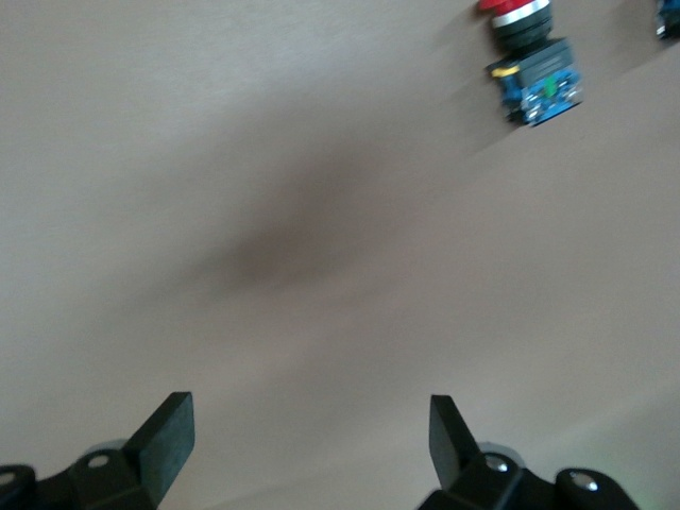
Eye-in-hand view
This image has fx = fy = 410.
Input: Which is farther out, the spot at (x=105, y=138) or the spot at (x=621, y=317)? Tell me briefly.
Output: Probably the spot at (x=621, y=317).
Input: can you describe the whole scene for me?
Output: two black gripper fingers come in from the bottom edge, over a plain pale grey-beige surface. near the top right there's a small part with a red top, a dark body and a blue piece that looks like a circuit board. a bit of another dark and blue object is cut off at the top right corner, and a soft shadow falls across the middle.
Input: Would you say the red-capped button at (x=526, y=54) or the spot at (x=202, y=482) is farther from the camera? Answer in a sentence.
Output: It's the spot at (x=202, y=482).
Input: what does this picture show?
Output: it's a view past two black gripper fingers at a mostly empty pale surface, with a small red, black and blue electronic-looking part near the top right.
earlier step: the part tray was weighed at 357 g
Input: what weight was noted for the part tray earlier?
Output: 357 g
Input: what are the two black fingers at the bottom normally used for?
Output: they're for gripping and holding things.
